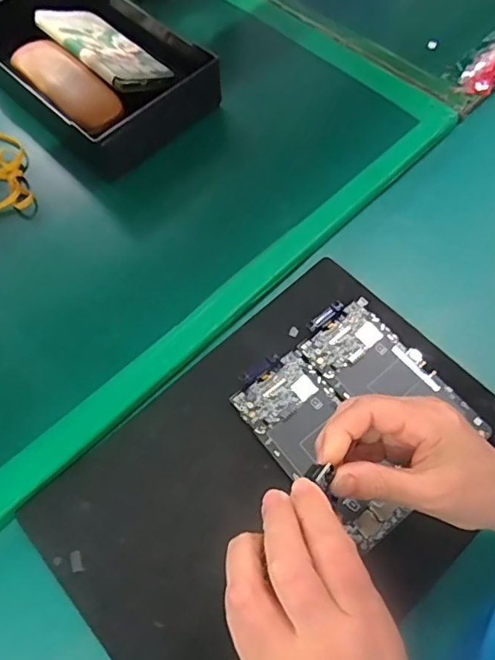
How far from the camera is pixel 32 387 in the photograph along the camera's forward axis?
1.475ft

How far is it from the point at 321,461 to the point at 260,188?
0.35m

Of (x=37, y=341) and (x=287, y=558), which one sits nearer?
(x=287, y=558)

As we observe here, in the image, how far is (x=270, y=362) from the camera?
44.3cm

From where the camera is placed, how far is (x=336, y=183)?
0.55 meters

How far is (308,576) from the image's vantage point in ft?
0.69

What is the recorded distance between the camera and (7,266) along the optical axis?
501 millimetres

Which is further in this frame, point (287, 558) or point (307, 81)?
point (307, 81)

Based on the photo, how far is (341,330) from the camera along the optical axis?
454mm

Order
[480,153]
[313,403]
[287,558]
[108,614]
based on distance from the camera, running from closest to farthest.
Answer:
[287,558], [108,614], [313,403], [480,153]

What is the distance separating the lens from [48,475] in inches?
16.39

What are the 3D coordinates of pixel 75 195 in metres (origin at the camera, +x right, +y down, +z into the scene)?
(-0.175, -0.136, 0.537)

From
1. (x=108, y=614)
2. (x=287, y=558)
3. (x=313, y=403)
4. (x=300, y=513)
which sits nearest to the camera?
(x=287, y=558)

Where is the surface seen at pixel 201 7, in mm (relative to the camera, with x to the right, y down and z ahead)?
(-57, -403, 669)

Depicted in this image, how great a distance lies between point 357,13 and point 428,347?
1.509 ft

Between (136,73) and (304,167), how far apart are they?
20.1 cm

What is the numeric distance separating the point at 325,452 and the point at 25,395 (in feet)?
0.94

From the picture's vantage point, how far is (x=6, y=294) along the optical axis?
486 mm

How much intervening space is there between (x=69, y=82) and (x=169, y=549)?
47.7cm

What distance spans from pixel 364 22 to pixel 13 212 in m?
0.47

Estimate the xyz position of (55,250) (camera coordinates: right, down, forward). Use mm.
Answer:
(-185, -76, 509)

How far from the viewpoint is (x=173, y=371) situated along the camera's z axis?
448 mm

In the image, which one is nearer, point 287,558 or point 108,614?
point 287,558
